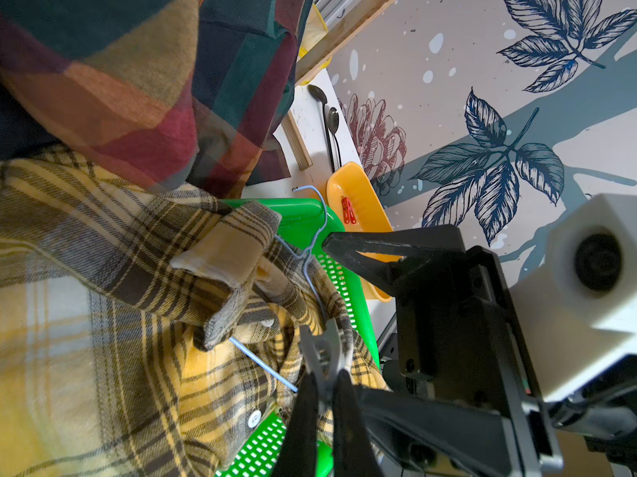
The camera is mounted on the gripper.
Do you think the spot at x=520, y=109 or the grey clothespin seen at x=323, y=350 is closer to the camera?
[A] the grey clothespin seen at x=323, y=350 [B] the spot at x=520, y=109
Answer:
[A] the grey clothespin seen at x=323, y=350
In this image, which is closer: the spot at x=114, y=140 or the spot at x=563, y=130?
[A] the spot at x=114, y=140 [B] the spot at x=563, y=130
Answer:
[A] the spot at x=114, y=140
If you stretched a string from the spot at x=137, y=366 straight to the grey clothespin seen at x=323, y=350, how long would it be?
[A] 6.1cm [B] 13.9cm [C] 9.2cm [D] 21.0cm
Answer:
[B] 13.9cm
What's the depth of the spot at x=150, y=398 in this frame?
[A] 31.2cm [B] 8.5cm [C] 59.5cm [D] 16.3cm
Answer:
[D] 16.3cm
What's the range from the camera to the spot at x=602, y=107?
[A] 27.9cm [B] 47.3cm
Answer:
[B] 47.3cm
